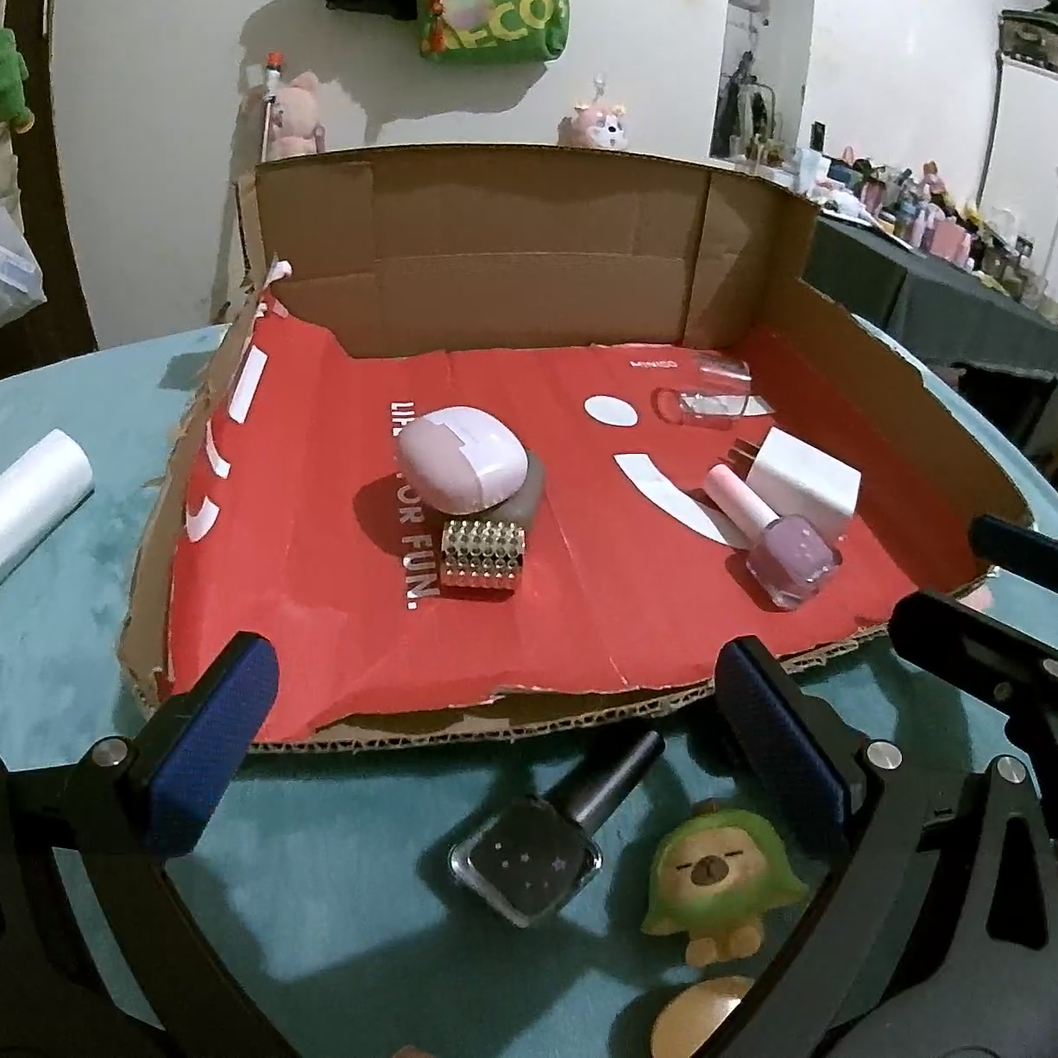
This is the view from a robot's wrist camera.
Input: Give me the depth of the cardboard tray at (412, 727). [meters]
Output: The cardboard tray at (412, 727) sits about 0.131 meters away.
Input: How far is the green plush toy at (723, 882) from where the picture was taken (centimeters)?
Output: It's about 9.9 centimeters away.
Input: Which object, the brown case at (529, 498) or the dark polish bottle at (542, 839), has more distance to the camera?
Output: Farther: the brown case
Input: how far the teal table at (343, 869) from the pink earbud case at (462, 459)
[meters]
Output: Best guess: 0.146 meters.
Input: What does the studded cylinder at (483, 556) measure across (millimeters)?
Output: 31 millimeters wide.
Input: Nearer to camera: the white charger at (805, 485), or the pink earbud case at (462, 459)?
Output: The pink earbud case is in front.
